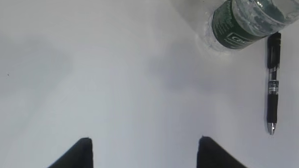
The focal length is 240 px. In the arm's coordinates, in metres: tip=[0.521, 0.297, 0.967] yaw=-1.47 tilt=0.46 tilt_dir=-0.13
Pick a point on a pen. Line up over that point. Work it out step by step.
Pen: pixel (273, 81)
Going straight down, the gripper lands at: (126, 127)
Error right in the picture ≈ 0.197 m
Error up in the picture ≈ 0.064 m
Picture right, in the arm's axes = (cos(yaw), sin(yaw)) = (cos(-1.47), sin(-1.47)) = (0.101, -0.995)
Picture up, in the arm's axes = (-sin(yaw), cos(yaw)) = (0.995, 0.101)
Move = error right × picture right + error up × picture up = 0.197 × (0.101, -0.995) + 0.064 × (0.995, 0.101) = (0.084, -0.190) m
New position = tip + move = (0.521, 0.297) + (0.084, -0.190) = (0.605, 0.107) m
Length of the move = √(0.084² + (-0.190)²) = 0.208 m
Lined up already (within 0.02 m)? 0.208 ≥ 0.02, so no
